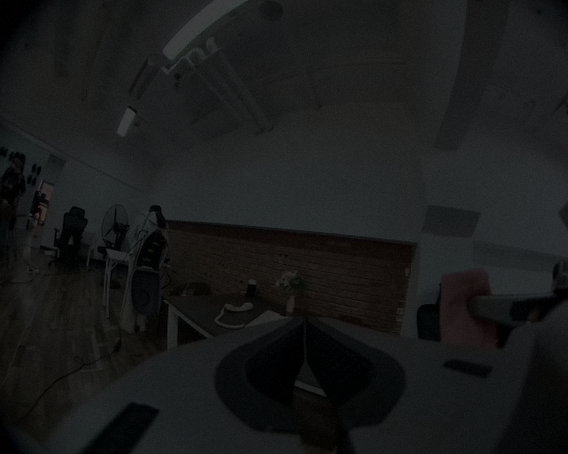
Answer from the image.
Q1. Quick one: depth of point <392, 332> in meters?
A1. The picture puts point <392, 332> at a depth of 0.83 metres.

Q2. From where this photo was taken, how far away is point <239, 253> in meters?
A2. The picture puts point <239, 253> at a depth of 1.70 metres.

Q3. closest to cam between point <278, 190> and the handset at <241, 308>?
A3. Of the two, point <278, 190> and the handset at <241, 308>, the one nearest the camera is the handset at <241, 308>.

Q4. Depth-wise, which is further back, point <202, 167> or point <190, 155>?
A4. Of the pair point <202, 167> and point <190, 155>, the one farther out is point <190, 155>.

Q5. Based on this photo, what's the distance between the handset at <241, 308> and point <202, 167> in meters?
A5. A string stretched from the handset at <241, 308> to point <202, 167> would measure 2.42 metres.

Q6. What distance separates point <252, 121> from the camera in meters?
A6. The range from the camera to point <252, 121> is 1.84 metres.

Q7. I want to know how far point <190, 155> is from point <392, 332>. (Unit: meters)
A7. Measured point to point, point <190, 155> and point <392, 332> are 4.19 metres apart.

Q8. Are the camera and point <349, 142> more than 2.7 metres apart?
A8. Nope

